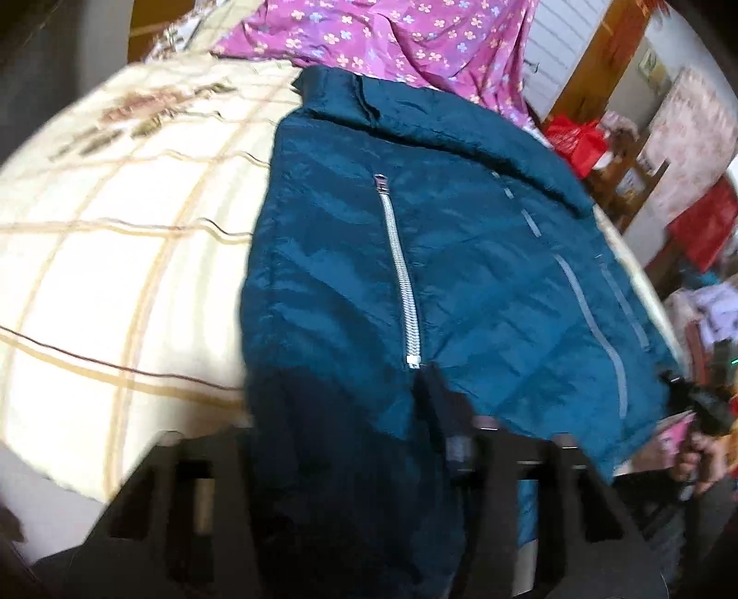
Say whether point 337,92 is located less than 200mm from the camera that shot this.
No.
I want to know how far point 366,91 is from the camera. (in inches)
Roughly 10.9in.
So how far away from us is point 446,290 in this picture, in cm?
Roughly 15.6cm.
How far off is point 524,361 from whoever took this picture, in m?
Roughly 0.142m.
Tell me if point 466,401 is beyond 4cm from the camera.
Yes.
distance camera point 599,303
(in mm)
Roughly 207mm.
